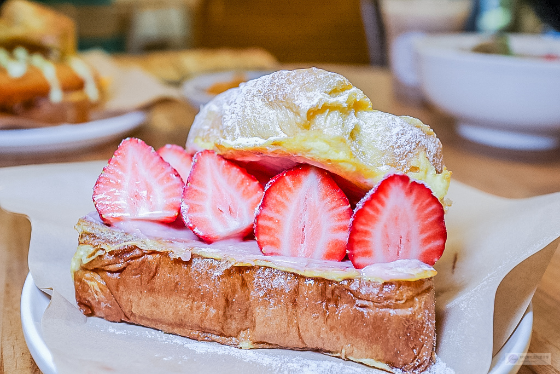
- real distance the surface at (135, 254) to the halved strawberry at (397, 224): 9.1cm.
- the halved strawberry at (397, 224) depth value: 24.2cm.
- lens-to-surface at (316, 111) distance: 25.1cm.
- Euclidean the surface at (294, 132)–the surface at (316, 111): 1.0cm.
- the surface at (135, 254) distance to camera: 25.6cm.
